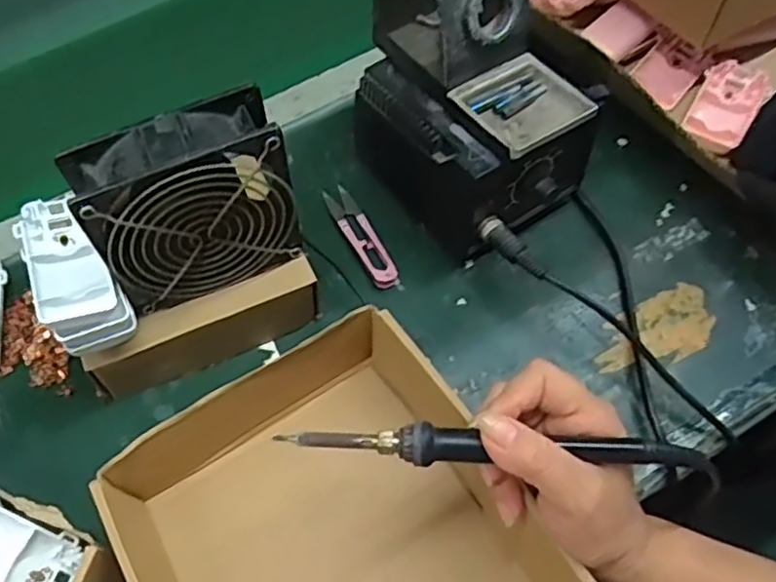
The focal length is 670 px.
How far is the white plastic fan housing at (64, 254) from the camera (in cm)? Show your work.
Edges: (40, 200), (75, 319)
True size parallel to the image plane ≈ 7.7 cm
Size in pixels = √((75 - 40)² + (319 - 200)²) = 124 px
Depth = focal length · true size / size in pixels = 670 · 7.7 / 124 = 41.6 cm
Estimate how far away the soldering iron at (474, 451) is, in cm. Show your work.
Edges: (275, 435), (716, 471)
True size parallel to the image plane ≈ 22.5 cm
Size in pixels = √((716 - 275)² + (471 - 435)²) = 442 px
Depth = focal length · true size / size in pixels = 670 · 22.5 / 442 = 34.1 cm
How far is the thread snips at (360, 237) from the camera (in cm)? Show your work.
Edges: (337, 188), (398, 286)
True size parallel to the image plane ≈ 9.1 cm
Size in pixels = √((398 - 337)² + (286 - 188)²) = 115 px
Depth = focal length · true size / size in pixels = 670 · 9.1 / 115 = 53.0 cm
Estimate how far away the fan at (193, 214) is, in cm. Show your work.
Edges: (73, 214), (283, 136)
True size parallel to the image plane ≈ 13.6 cm
Size in pixels = √((283 - 73)² + (214 - 136)²) = 224 px
Depth = focal length · true size / size in pixels = 670 · 13.6 / 224 = 40.7 cm
